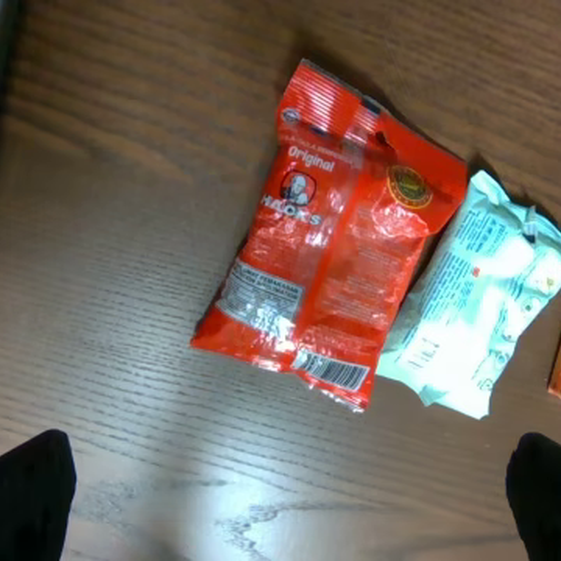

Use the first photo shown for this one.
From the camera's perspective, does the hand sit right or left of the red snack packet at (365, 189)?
left
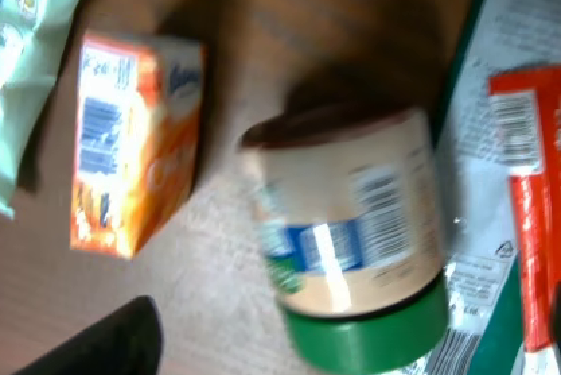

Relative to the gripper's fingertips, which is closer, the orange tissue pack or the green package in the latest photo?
orange tissue pack
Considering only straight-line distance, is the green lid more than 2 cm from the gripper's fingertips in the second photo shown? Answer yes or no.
Yes
